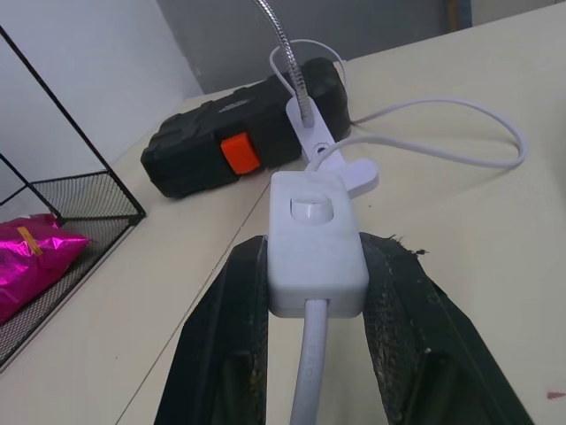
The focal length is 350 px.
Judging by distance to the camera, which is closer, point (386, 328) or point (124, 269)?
point (386, 328)

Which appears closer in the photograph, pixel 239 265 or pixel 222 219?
pixel 239 265

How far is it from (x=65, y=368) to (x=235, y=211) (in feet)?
0.632

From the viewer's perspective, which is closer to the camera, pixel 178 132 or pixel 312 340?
pixel 312 340

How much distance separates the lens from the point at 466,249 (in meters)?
0.219

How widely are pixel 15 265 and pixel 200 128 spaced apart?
22.1 cm

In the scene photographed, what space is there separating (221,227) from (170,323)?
0.103 metres

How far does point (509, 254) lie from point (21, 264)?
40.3 cm

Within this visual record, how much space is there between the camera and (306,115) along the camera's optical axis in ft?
0.976

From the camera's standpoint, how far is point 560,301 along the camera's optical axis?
176 millimetres

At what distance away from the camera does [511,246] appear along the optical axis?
0.687ft

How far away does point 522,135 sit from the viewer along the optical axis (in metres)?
0.270

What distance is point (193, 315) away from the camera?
6.7 cm

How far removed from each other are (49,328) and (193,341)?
32.8 centimetres

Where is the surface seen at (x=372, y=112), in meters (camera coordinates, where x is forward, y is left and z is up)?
(0.392, -0.101, 0.114)

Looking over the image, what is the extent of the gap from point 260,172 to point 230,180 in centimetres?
3.4

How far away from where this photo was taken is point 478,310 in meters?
0.187

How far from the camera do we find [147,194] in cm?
45.2

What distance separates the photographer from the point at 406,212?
0.856 feet

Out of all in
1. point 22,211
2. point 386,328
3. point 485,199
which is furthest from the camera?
point 22,211

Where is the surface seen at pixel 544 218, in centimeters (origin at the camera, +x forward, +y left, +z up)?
(21.6, -16.4, -0.2)

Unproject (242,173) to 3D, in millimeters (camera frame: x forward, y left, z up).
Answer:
(371, 42, 44)

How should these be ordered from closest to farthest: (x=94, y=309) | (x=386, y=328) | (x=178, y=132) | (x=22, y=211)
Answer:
(x=386, y=328) → (x=94, y=309) → (x=178, y=132) → (x=22, y=211)
